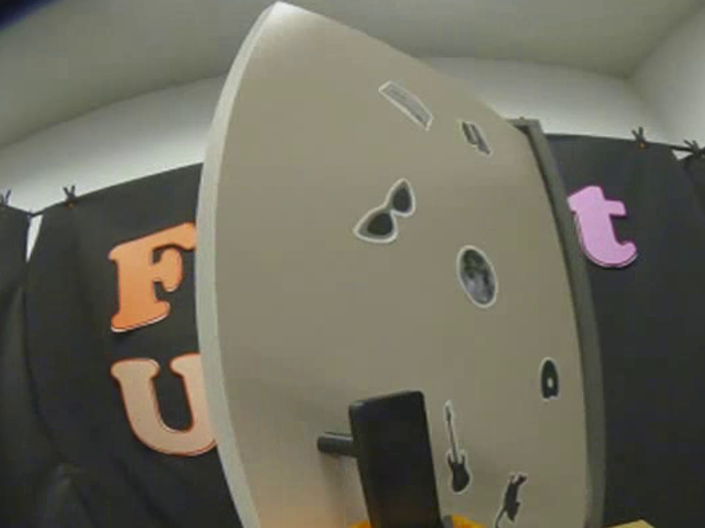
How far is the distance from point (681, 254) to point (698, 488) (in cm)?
72.3

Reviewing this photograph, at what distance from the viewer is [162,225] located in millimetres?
1001

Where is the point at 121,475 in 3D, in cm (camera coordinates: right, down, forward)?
(-67.5, 57.1, 81.9)

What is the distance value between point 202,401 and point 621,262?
1119 millimetres

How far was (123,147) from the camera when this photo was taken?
1.10 m

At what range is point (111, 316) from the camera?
91.8cm

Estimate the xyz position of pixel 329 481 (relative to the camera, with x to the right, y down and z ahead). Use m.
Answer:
(-0.010, 0.083, 0.121)

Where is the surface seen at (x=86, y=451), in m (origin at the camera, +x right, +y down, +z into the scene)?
(-0.766, 0.480, 0.799)

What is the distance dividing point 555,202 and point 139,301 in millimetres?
961

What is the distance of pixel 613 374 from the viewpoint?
76.1cm

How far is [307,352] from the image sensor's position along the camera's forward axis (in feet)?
0.45

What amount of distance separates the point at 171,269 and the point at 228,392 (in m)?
0.97

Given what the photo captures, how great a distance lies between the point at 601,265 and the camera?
85.2cm

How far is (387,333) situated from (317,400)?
0.151 ft

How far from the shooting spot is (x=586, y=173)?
0.94 meters

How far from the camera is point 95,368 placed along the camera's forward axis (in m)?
0.86

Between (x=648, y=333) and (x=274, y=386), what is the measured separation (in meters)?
0.98

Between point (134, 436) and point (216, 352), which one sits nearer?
point (216, 352)

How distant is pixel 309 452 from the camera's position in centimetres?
12.1

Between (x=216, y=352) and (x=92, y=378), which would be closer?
(x=216, y=352)
